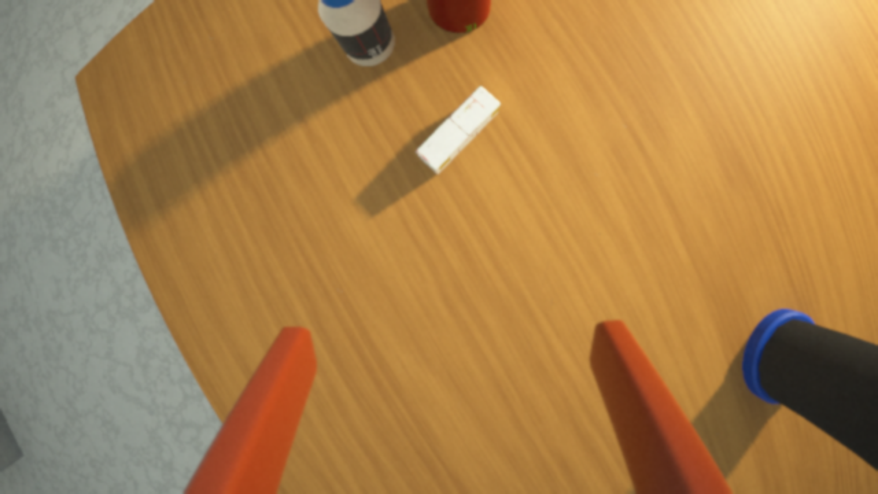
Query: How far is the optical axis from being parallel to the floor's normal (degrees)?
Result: 4
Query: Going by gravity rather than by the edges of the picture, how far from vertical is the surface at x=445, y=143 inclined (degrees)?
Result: 90
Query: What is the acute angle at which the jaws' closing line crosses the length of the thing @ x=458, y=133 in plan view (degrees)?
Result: 45
